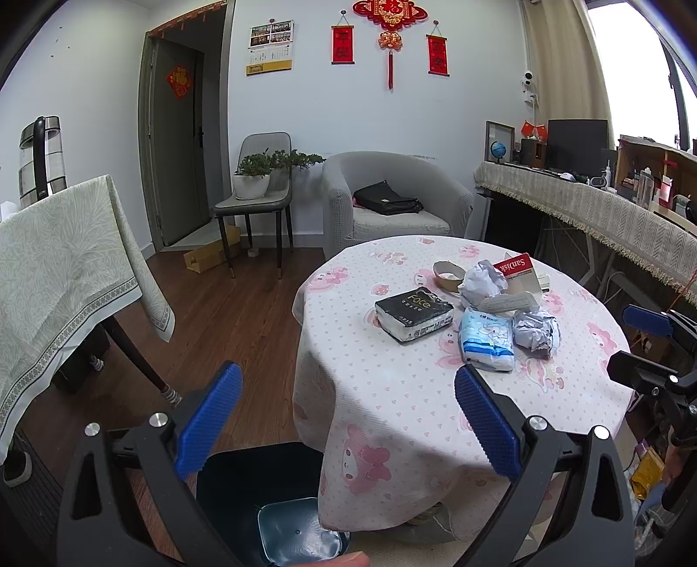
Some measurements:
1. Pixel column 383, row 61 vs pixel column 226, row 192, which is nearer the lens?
Pixel column 383, row 61.
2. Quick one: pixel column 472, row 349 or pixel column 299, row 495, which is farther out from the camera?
Pixel column 299, row 495.
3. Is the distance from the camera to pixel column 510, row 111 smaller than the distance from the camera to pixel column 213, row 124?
Yes.
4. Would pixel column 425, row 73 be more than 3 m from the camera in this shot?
No.
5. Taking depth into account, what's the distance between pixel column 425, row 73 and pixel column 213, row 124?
2.16 m.
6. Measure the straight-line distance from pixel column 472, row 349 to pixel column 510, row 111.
2.01 m.
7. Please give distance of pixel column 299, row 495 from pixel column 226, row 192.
1.86 m.
